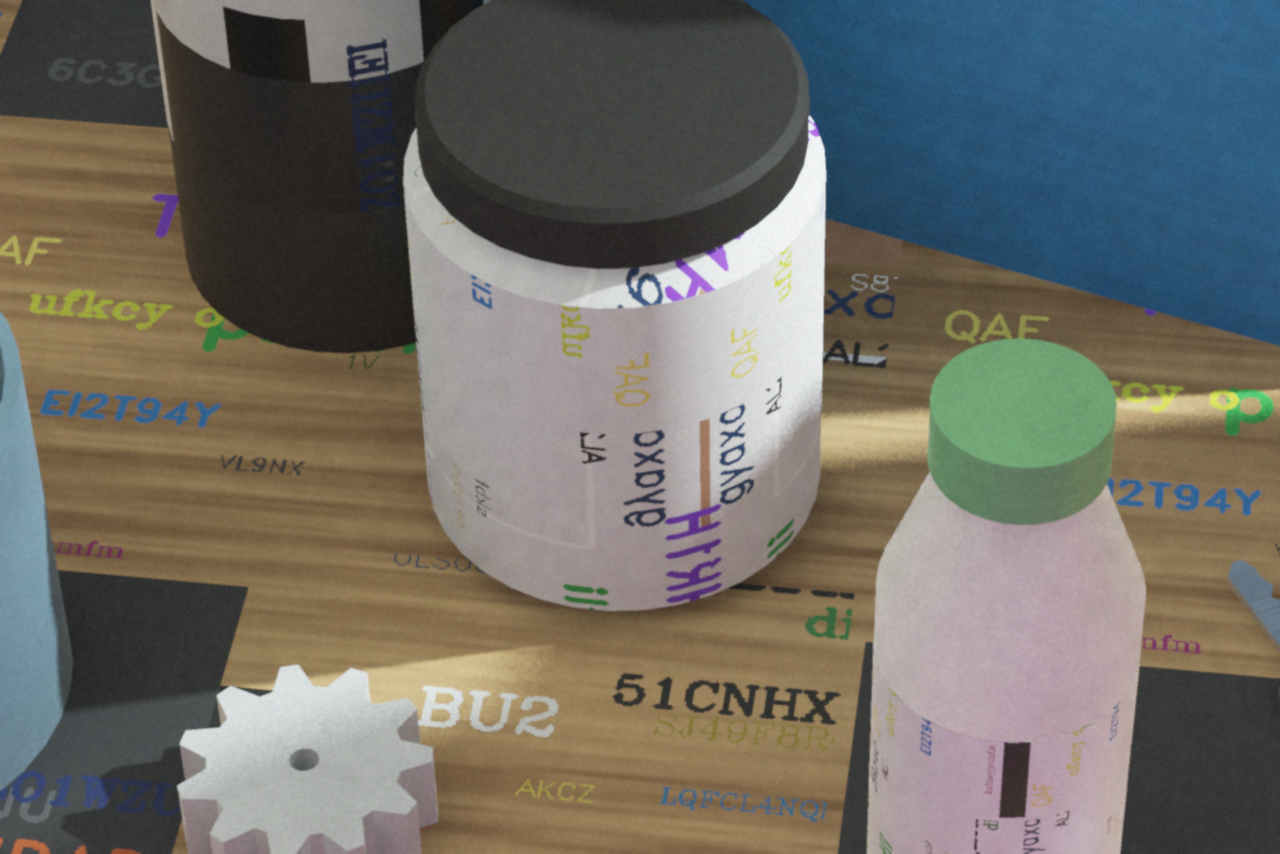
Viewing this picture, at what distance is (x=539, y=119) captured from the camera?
0.737m

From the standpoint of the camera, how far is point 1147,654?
783 mm

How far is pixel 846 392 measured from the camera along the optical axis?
838 millimetres

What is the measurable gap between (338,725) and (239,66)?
141 mm

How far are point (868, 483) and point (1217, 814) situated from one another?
0.110 metres

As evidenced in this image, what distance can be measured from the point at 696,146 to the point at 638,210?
0.067 feet

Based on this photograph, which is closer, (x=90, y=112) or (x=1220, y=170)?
(x=1220, y=170)

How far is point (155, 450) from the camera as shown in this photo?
2.723ft

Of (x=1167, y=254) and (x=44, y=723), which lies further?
(x=1167, y=254)

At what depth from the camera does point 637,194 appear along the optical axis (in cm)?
72.1

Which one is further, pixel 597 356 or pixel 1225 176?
pixel 1225 176

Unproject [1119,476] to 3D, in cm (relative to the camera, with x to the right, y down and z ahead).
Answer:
(10.0, 1.0, 81.9)

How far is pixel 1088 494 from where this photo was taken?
63.2 cm

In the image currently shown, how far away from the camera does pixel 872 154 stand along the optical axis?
0.860 m

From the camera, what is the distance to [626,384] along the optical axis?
29.22 inches

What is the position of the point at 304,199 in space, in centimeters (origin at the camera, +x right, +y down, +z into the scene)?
(-7.0, -4.7, 82.0)

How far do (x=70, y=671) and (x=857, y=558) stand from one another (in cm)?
16.1
